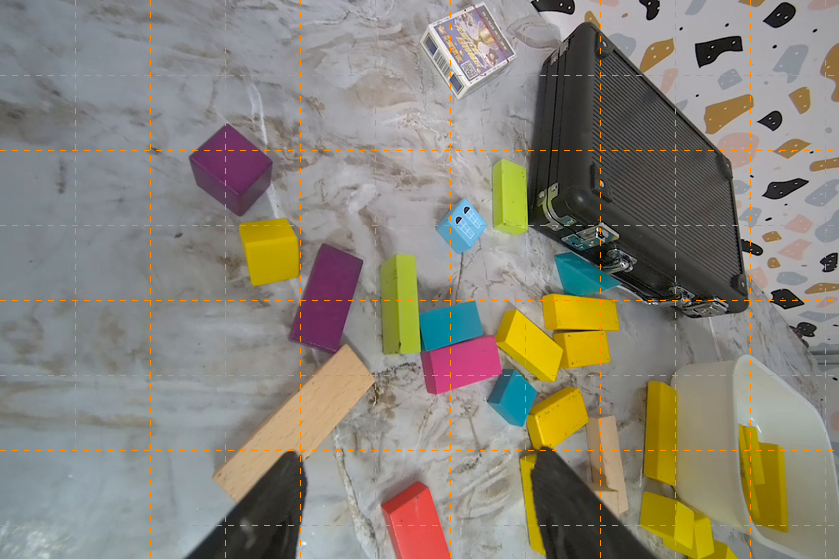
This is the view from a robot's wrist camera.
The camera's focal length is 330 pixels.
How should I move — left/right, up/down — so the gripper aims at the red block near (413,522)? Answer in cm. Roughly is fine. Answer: 0 centimetres to the left; 12 centimetres down.
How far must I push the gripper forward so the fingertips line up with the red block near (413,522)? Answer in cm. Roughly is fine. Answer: Approx. 5 centimetres.
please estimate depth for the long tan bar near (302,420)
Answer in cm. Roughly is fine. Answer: Approx. 18 centimetres.
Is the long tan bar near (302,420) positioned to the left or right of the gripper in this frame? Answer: Left.
